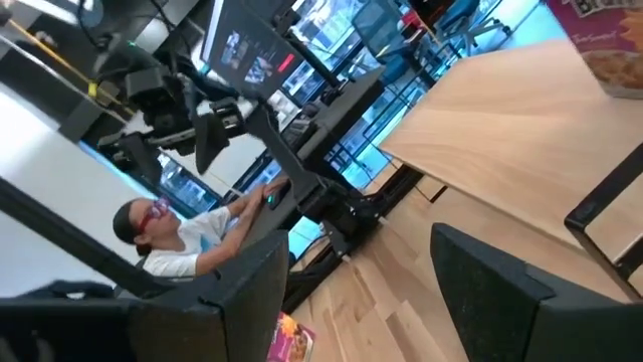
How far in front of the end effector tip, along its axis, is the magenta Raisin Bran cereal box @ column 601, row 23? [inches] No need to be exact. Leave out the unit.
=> 5
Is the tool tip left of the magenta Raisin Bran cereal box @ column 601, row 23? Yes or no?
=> Yes
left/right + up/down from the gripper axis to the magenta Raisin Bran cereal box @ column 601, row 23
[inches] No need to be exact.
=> 6 to the right, 3 up
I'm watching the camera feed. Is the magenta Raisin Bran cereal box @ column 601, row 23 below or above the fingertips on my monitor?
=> Above
